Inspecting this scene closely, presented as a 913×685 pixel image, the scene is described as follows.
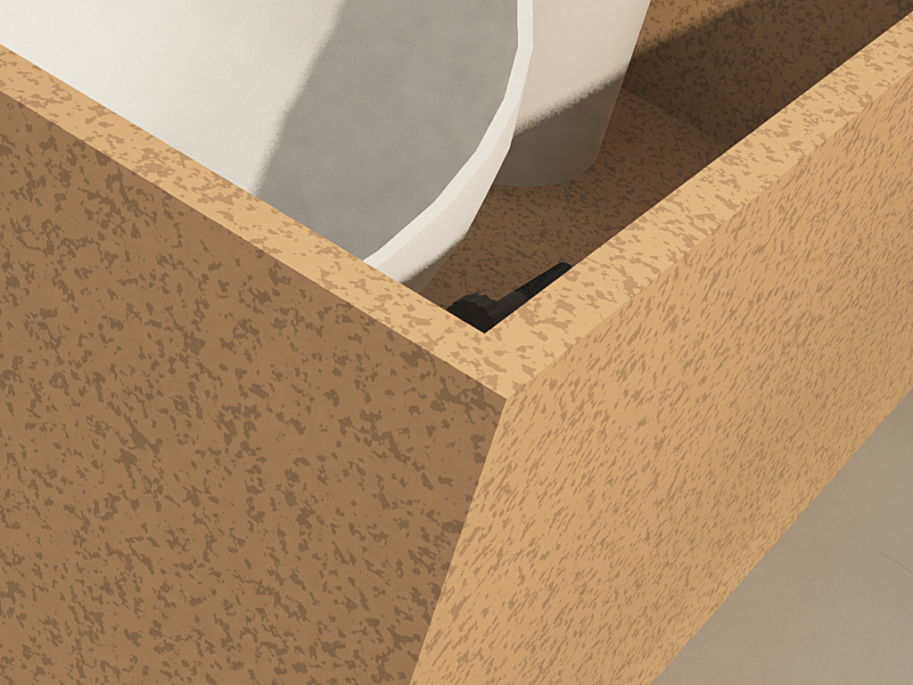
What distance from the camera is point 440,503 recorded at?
27.8 cm

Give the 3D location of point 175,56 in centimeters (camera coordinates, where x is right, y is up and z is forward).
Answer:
(-6.8, 6.9, 49.5)

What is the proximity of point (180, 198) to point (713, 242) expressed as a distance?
8.4cm

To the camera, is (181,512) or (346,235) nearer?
(181,512)

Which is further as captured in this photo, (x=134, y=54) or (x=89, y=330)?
(x=134, y=54)

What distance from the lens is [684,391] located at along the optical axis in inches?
13.76

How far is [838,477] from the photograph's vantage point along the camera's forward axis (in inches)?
22.01

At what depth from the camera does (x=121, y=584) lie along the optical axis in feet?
1.056

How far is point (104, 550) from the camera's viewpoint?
12.63 inches

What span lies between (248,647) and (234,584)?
0.011 m

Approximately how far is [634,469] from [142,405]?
0.090 meters

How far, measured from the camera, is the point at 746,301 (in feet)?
1.164

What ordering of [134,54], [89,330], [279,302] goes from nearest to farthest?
[279,302], [89,330], [134,54]

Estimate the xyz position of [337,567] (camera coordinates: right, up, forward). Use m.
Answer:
(-0.017, -0.032, 0.294)

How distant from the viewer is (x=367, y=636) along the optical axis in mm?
296

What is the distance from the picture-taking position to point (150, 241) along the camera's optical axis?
0.288 meters

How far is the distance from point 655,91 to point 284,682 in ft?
1.367

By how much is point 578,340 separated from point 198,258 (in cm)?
5.4

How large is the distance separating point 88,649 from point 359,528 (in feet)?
0.226

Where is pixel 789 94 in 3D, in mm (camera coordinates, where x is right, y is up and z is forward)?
(108, 81, 666)

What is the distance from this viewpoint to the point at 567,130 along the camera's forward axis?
62.5 cm

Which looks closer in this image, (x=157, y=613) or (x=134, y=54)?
(x=157, y=613)

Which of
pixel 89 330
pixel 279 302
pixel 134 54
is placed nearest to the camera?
pixel 279 302
